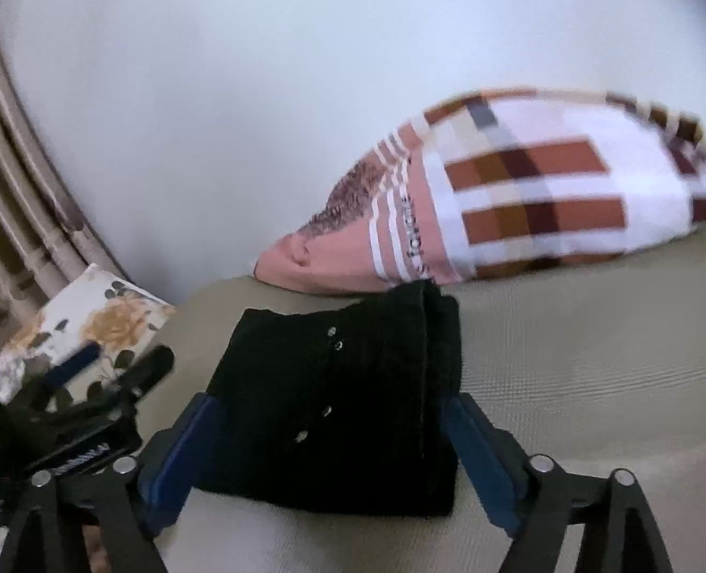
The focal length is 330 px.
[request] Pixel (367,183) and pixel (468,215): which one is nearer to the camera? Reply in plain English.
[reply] The nearer to the camera, of pixel (367,183) and pixel (468,215), is pixel (468,215).
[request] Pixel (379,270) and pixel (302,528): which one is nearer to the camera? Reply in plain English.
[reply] The nearer to the camera, of pixel (379,270) and pixel (302,528), is pixel (302,528).
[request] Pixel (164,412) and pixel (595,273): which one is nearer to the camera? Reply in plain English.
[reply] The nearer to the camera, of pixel (164,412) and pixel (595,273), is pixel (595,273).
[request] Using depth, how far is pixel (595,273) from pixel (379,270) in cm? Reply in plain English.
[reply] Pixel (595,273) and pixel (379,270) are 23.4 cm apart.
